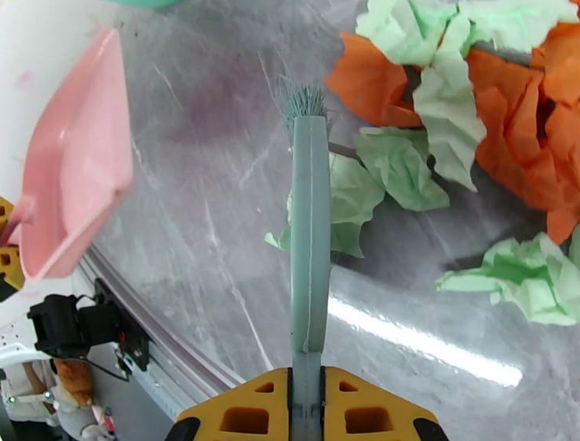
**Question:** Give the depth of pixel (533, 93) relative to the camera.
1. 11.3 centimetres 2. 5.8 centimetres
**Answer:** 1

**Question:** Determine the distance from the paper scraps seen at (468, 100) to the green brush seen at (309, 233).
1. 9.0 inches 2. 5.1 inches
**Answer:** 2

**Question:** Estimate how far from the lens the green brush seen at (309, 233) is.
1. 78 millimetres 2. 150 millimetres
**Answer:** 1

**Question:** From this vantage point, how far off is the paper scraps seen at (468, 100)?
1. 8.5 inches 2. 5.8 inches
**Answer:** 2

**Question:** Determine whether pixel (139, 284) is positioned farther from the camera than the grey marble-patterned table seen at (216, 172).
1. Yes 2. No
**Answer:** 1

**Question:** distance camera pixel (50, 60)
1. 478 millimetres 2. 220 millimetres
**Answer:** 1

